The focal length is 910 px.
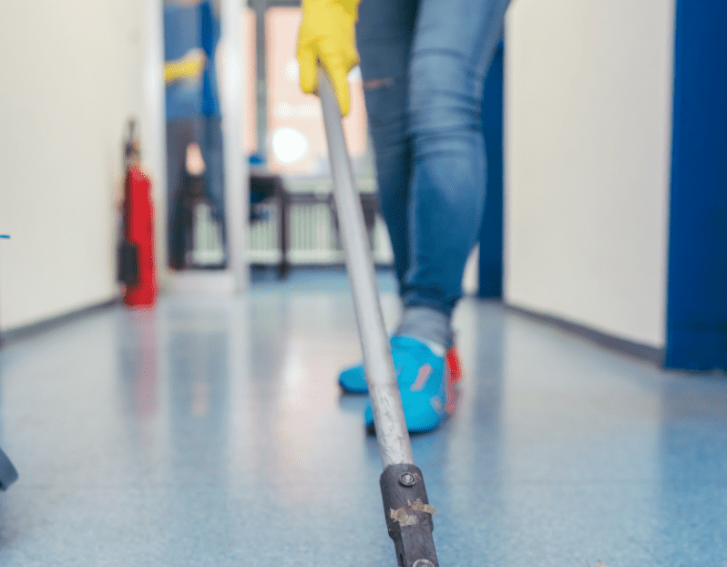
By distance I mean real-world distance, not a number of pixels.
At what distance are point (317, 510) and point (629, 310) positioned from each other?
141 cm

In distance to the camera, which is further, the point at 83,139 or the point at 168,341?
the point at 83,139

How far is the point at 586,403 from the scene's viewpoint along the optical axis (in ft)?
4.91

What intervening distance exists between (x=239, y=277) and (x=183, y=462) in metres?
3.57

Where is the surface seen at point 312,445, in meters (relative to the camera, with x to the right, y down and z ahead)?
(-0.07, 0.21, 1.17)

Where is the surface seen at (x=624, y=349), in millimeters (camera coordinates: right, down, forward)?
(614, 157, 2125)

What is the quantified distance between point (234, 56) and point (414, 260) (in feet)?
12.3

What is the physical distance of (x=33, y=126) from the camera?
2689mm

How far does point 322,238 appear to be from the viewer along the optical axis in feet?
25.8

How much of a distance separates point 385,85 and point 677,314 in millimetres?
817

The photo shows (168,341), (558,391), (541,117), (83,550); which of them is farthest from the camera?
(541,117)

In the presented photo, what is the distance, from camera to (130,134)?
3885mm

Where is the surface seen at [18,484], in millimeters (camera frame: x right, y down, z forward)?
(-383, 224, 993)

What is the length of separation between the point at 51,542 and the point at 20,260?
1.86 m

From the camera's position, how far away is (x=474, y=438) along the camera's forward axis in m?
1.23

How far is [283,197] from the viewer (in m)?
5.97

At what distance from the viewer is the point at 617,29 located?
2.22 metres

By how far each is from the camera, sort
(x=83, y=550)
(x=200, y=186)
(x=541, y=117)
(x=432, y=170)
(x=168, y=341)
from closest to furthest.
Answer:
1. (x=83, y=550)
2. (x=432, y=170)
3. (x=168, y=341)
4. (x=541, y=117)
5. (x=200, y=186)

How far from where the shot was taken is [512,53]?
136 inches

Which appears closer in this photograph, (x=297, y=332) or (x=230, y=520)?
(x=230, y=520)

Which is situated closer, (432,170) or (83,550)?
(83,550)

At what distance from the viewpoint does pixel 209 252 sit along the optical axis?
22.3 feet

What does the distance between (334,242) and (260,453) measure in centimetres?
668
